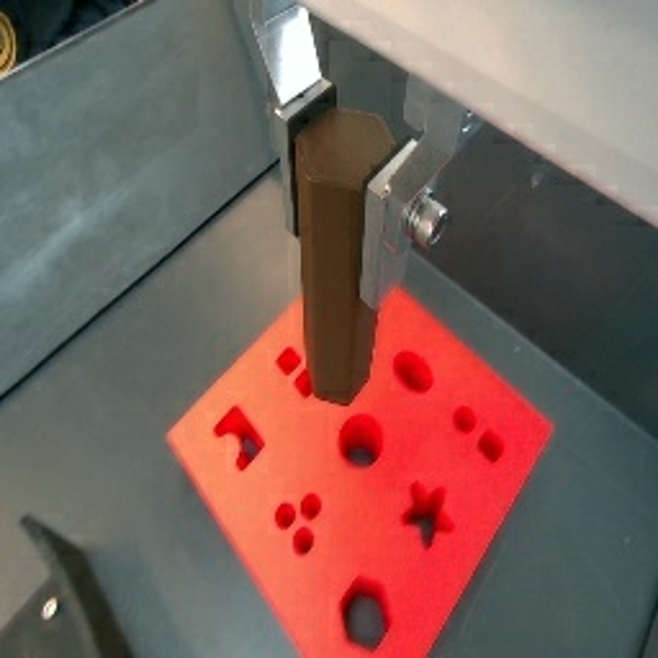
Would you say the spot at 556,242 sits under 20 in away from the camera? yes
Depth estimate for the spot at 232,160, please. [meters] around 0.537 m
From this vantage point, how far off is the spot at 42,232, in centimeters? around 43.7 cm
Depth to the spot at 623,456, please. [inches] around 14.3 in
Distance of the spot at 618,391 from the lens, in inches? around 14.7 in
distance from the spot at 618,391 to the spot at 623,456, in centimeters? around 4.4 cm
